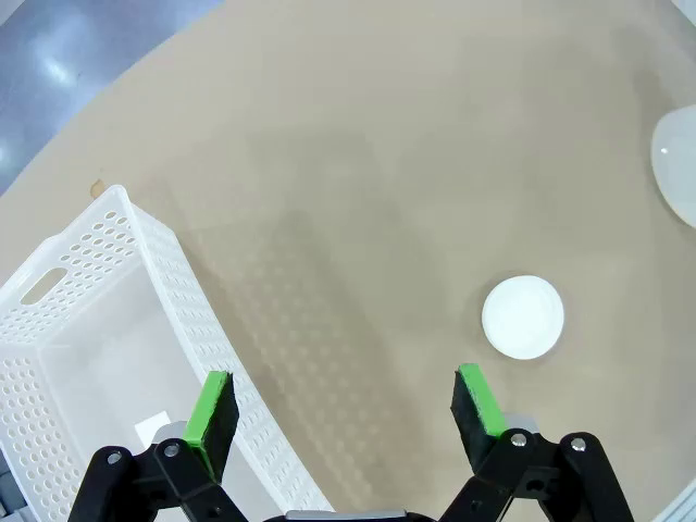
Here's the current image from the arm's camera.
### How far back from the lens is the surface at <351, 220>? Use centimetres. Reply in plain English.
Looks like 25.7 cm.

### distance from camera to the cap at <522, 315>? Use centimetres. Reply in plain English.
Somewhere near 23.0 cm.

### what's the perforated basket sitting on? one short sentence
The basket is sitting on a beige tabletop.

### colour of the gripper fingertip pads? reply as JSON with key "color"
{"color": "green"}

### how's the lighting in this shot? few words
Bright, with soft shadows

